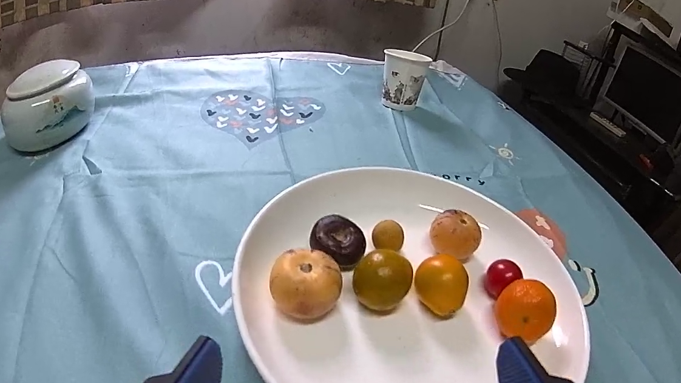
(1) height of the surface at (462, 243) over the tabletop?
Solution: Roughly 0.028 meters.
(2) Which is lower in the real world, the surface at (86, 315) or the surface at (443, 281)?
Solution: The surface at (86, 315).
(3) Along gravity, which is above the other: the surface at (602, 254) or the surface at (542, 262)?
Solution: The surface at (542, 262).
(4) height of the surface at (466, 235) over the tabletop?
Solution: Roughly 0.032 meters.
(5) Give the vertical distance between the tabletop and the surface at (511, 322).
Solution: Roughly 0.023 meters.
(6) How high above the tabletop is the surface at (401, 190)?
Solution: Roughly 0.020 meters.
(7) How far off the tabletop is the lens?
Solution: Roughly 0.207 meters.
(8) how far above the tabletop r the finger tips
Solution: Roughly 0.094 meters.
